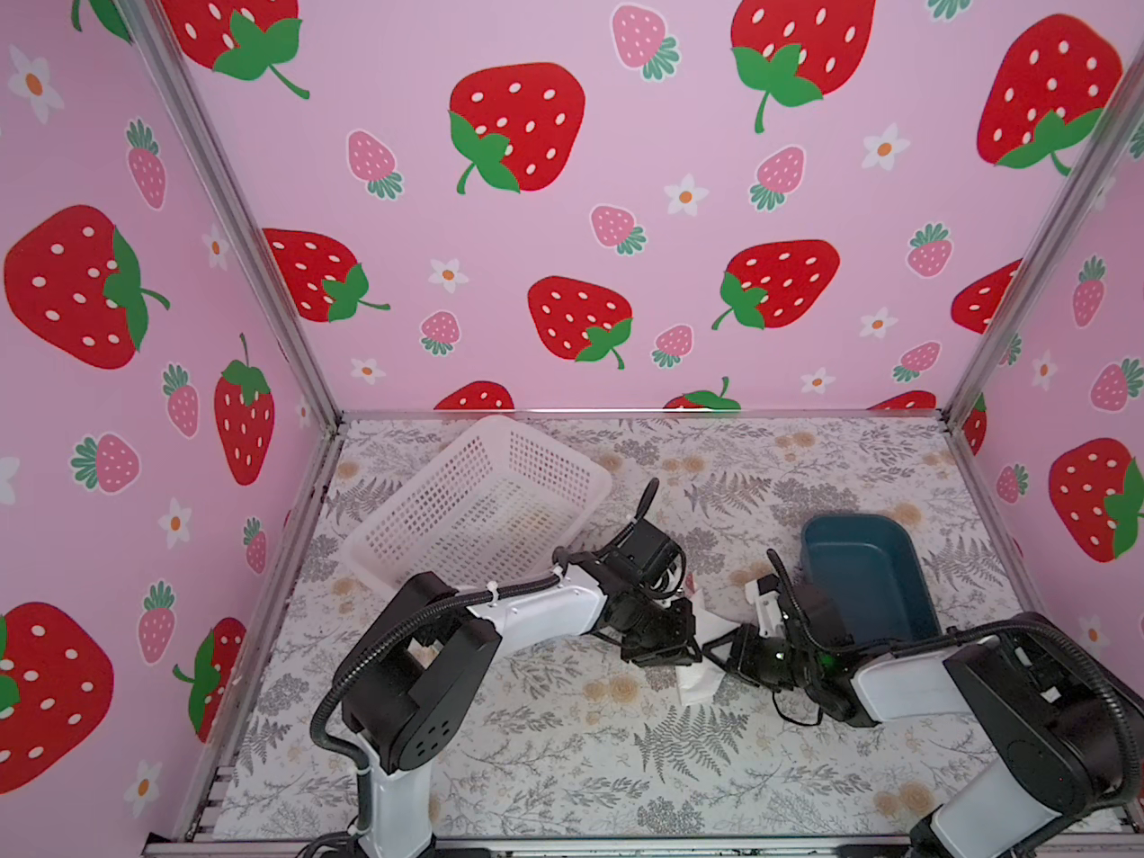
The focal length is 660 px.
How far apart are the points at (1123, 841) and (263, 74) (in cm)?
143.9
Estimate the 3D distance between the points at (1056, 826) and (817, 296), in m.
0.808
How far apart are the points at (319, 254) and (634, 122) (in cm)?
52.3
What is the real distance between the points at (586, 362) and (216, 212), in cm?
59.9
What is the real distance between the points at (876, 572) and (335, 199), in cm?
98.6
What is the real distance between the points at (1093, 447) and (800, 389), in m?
0.469
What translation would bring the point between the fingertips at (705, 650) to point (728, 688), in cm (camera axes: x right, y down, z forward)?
2.7, 4.4, -3.0
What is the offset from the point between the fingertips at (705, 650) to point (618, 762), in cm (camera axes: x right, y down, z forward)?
-12.5, 12.1, -8.7
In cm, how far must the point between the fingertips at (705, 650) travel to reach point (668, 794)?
19.8
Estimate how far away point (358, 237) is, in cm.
99.7
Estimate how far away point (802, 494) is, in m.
1.130
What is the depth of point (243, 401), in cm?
100.3
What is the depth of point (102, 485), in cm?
72.0
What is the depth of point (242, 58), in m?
0.808
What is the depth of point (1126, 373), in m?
0.866
